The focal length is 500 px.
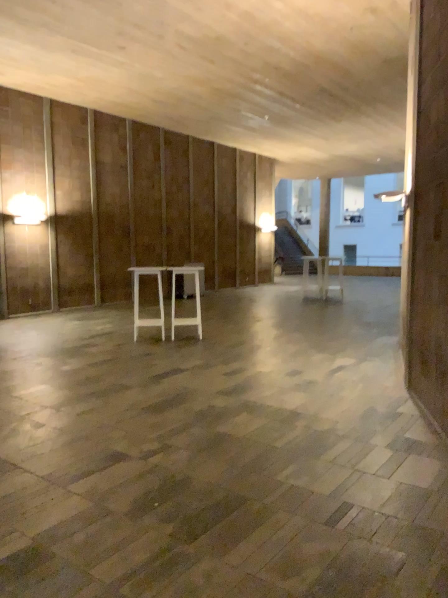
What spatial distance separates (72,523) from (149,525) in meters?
0.44

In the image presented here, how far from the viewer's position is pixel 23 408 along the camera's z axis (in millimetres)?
4695

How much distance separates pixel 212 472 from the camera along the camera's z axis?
3414mm

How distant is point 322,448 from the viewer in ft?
12.4

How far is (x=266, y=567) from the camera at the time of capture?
2424mm

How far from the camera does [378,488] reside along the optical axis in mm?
3184

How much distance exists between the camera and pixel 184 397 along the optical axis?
4984 mm

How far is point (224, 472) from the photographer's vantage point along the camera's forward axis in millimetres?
3414

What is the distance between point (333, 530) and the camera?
8.95 feet

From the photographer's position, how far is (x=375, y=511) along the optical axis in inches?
115

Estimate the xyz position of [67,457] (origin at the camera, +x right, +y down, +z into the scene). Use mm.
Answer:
(-1144, 1167, 3639)

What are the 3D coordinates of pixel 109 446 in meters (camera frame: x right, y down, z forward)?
(-0.88, 1.14, 3.83)

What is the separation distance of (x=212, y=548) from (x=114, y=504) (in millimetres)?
734

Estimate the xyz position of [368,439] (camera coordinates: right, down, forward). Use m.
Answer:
(1.13, 1.11, 3.93)
